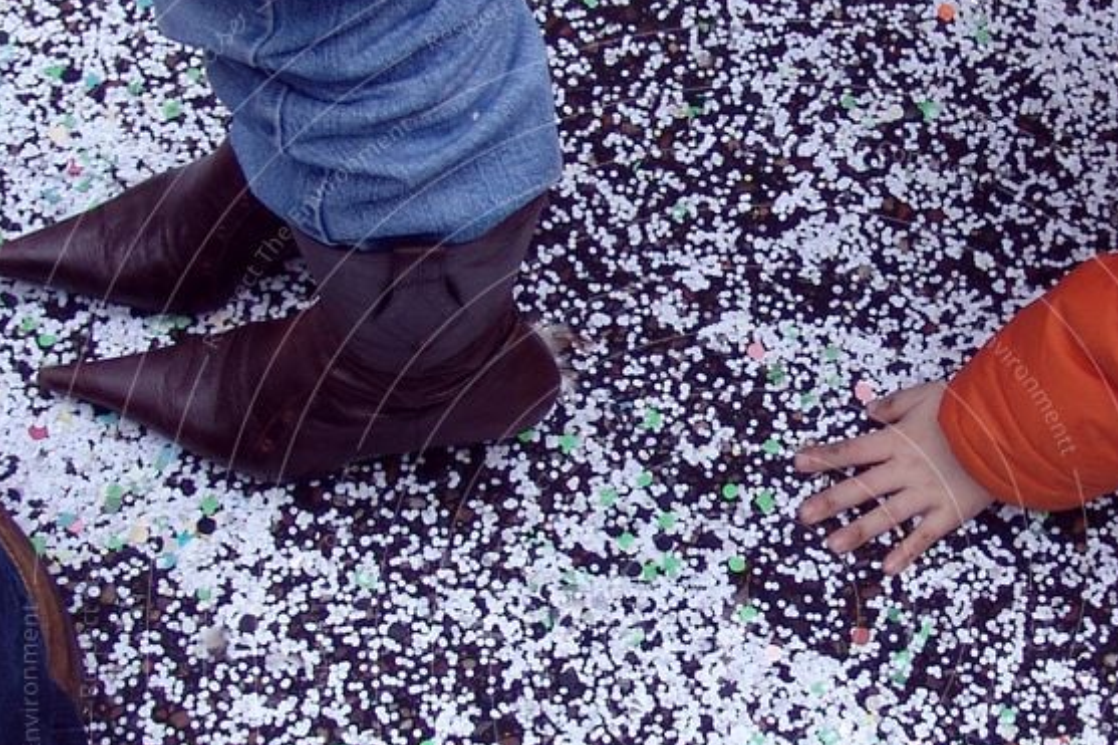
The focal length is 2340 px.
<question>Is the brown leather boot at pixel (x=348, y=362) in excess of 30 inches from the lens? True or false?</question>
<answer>True</answer>
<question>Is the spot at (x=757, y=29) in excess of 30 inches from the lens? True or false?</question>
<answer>True</answer>
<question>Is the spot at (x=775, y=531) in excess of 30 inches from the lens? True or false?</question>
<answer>True</answer>
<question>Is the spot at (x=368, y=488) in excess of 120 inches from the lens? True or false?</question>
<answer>False</answer>
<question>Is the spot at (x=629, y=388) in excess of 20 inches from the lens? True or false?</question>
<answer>True</answer>
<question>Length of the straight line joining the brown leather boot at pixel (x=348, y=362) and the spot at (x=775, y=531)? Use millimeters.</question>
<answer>268</answer>
